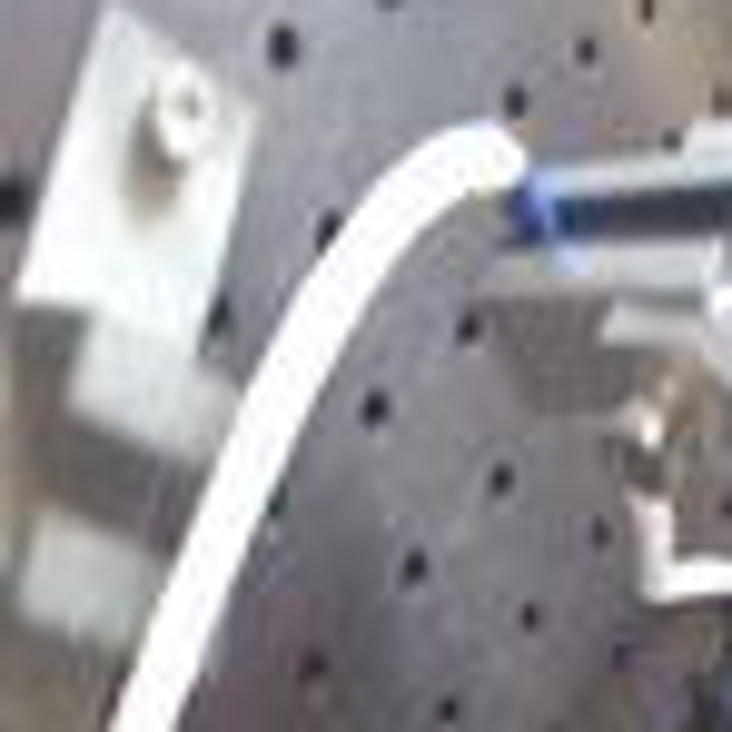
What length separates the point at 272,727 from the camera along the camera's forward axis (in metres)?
0.17

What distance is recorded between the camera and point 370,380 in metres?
0.17

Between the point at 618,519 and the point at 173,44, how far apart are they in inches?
4.99

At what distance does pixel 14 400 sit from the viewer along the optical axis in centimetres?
13.0

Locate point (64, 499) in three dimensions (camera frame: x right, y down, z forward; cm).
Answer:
(-4.0, 1.4, 13.4)

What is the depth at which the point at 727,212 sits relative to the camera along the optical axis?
0.374 ft

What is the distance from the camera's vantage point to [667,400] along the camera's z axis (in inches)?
4.22

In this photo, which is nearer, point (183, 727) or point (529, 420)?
point (183, 727)

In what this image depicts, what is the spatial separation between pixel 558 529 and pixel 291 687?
2.63 inches

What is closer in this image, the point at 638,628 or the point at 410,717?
the point at 410,717

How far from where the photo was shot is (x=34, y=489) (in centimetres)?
13.2

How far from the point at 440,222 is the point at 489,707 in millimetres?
72

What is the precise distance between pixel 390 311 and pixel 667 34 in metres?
0.10

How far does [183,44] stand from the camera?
0.15m

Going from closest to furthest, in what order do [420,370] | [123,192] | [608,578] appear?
[123,192] → [420,370] → [608,578]

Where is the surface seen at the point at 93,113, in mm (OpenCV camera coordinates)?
(-36, -25, 134)

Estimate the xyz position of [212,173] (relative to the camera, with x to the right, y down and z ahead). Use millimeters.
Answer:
(-22, -21, 147)

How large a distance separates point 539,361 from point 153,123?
0.06 metres

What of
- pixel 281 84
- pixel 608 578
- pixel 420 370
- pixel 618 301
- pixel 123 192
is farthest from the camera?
pixel 608 578

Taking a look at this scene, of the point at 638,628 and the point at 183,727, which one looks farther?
the point at 638,628

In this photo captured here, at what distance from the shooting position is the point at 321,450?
16.8 centimetres

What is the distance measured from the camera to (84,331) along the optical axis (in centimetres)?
11.1
